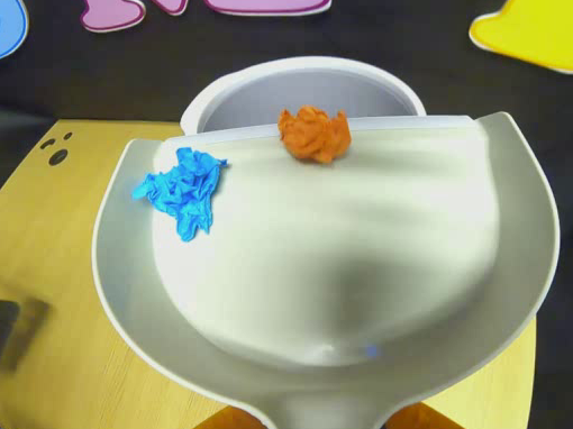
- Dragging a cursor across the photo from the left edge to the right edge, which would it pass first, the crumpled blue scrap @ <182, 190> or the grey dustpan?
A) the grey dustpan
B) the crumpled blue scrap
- B)
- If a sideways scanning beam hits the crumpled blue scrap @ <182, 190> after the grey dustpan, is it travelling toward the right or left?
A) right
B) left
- B)
